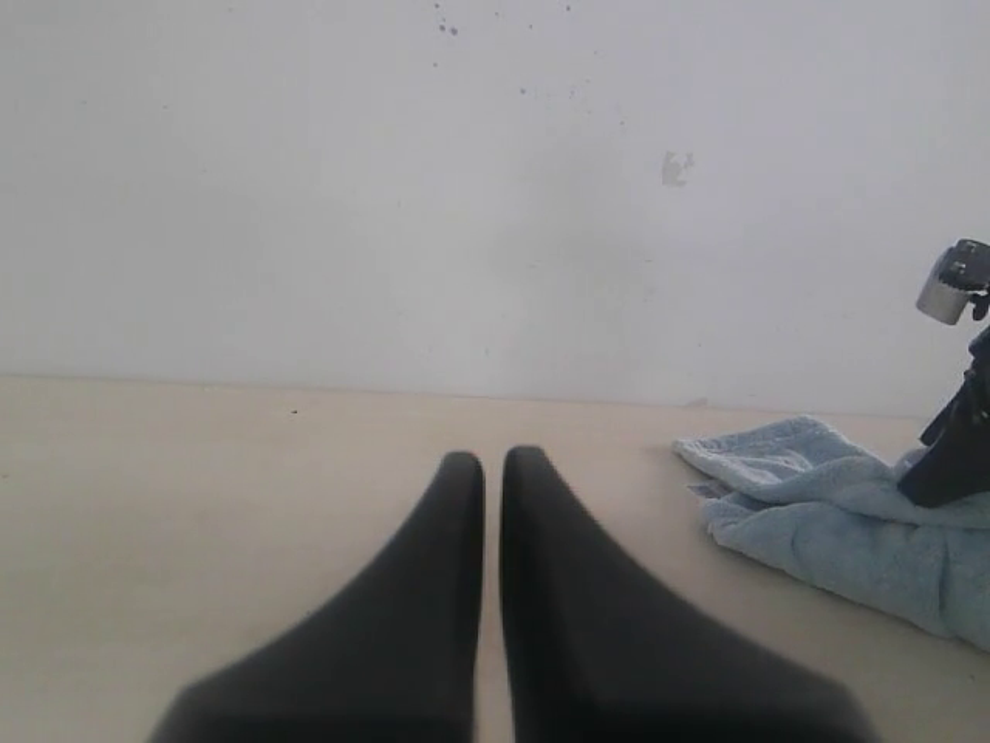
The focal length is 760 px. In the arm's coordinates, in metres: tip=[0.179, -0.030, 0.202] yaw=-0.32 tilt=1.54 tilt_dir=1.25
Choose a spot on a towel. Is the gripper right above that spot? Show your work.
Towel: at (834, 511)
Spot straight below the gripper: below the picture
Gap right in the picture ≈ 0.234 m
Gap up in the picture ≈ 0.295 m
Picture right, in the arm's axes = (cos(yaw), sin(yaw)) = (cos(-0.32), sin(-0.32)) = (0.949, -0.315)
Picture up, in the arm's axes = (-sin(yaw), cos(yaw)) = (0.315, 0.949)
Move = gap right * picture right + gap up * picture up = 0.234 * (0.949, -0.315) + 0.295 * (0.315, 0.949) = (0.315, 0.206) m
New position = tip + move = (0.179, -0.030) + (0.315, 0.206) = (0.494, 0.176) m
Length of the move = sqrt(0.315^2 + 0.206^2) = 0.376 m
Lined up (within 0.02 m)? 0.376 >= 0.02, so no
